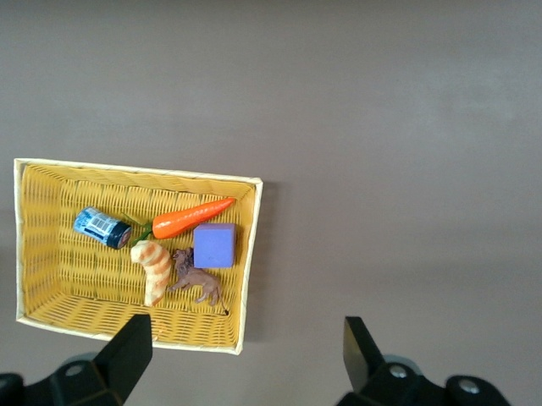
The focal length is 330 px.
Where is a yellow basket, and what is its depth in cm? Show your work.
Location: (80, 287)
Edges: (18, 245), (249, 266)
Apparent span = √((249 − 18)² + (266 − 245)²) = 232 px
Actual span ≈ 38.2 cm
Distance = focal length × actual span ÷ apparent span = 330 × 38.2 ÷ 232 = 54.3 cm
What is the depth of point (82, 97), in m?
0.55
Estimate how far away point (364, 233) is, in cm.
56.4
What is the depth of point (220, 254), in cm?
51.4
